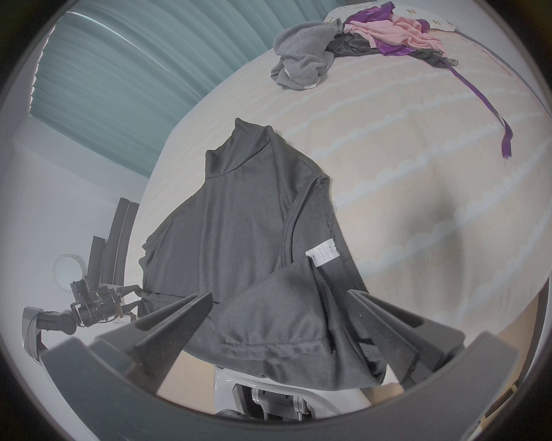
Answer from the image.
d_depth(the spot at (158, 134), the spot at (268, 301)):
1.235m.
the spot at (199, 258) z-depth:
0.237m.
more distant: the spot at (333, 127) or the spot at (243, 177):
The spot at (243, 177).
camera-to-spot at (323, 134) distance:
0.195m.
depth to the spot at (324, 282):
0.135m.
